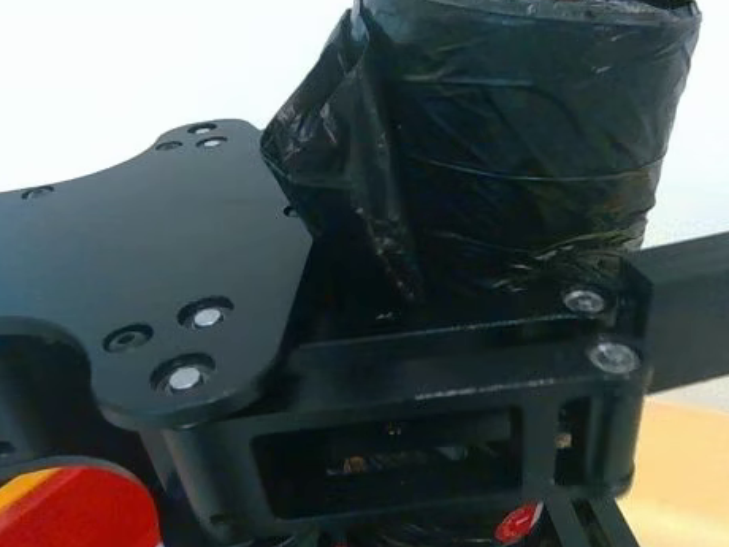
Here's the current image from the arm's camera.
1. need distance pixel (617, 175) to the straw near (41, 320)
This image doesn't seem to have a straw in it.
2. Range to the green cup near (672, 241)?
I don't see the green cup anywhere in the frame.
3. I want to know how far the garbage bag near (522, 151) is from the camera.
approx. 7.8 centimetres
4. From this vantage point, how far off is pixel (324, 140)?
approx. 8.4 centimetres
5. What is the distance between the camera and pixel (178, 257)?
approx. 8.1 centimetres
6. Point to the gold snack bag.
I can't see the gold snack bag here.
